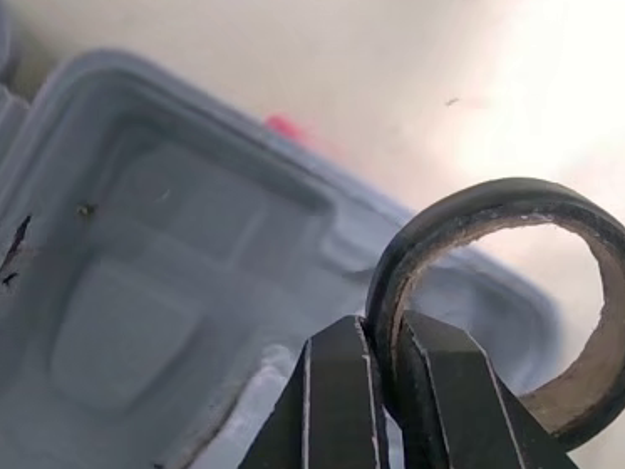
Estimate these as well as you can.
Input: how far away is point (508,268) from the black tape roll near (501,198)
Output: The 3D distance between the black tape roll near (501,198) and point (508,268) comes to 6.9 centimeters.
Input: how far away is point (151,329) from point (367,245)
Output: The 3D distance between point (367,245) and point (151,329) comes to 5.3 centimeters.
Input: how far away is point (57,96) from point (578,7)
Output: The 3D distance between point (578,7) and point (57,96) comes to 12.2 centimeters.
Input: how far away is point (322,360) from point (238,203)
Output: The 3D distance between point (238,203) and point (322,360) comes to 7.8 centimeters.
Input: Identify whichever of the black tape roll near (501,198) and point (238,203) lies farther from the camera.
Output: Looking at the black tape roll near (501,198) and point (238,203), the one further back is point (238,203).
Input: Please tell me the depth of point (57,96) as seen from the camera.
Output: Seen from the camera, point (57,96) lies at a depth of 12.3 centimeters.
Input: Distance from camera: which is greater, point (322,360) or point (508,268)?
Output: From the camera's viewpoint, the farther of point (322,360) and point (508,268) is point (508,268).
